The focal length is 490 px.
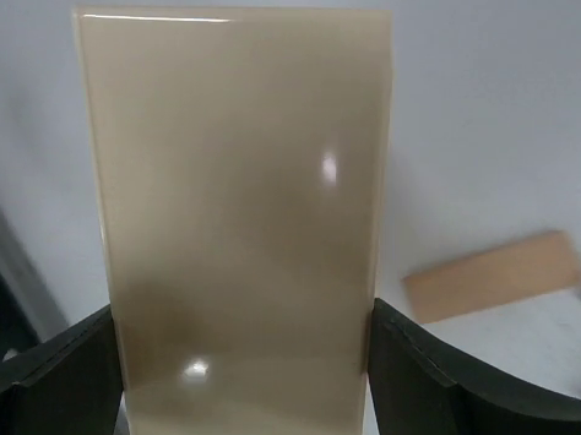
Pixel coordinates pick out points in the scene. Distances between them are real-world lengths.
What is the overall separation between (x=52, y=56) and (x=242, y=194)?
1.484 feet

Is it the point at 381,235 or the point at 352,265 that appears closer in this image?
the point at 352,265

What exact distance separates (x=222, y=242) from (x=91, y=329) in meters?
0.039

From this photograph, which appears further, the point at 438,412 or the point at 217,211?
the point at 217,211

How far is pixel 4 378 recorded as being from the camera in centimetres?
8.3

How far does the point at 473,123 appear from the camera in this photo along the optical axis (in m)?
0.290

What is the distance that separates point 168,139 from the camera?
11.7cm

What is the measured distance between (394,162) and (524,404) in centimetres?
25.2

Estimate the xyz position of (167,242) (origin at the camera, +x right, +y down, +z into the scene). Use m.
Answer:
(-0.032, 0.006, 0.124)

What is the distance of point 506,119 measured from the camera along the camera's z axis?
0.282 meters

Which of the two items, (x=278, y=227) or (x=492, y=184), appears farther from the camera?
(x=492, y=184)

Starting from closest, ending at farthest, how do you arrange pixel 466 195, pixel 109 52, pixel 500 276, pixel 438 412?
1. pixel 438 412
2. pixel 109 52
3. pixel 500 276
4. pixel 466 195

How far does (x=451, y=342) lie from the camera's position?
0.945 feet

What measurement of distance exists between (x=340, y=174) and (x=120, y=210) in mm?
56

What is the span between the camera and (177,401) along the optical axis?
13.7 centimetres

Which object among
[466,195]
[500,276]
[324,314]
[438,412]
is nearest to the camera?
[438,412]

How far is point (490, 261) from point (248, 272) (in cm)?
18.5

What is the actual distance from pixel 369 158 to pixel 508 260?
0.176 meters

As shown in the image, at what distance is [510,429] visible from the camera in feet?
0.197

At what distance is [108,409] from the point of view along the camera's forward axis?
0.118 meters

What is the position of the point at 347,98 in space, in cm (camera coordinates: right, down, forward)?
(1.3, -2.8, 11.7)

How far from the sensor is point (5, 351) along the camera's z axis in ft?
1.566

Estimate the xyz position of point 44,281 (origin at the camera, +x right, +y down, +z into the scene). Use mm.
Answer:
(-248, 64, 472)
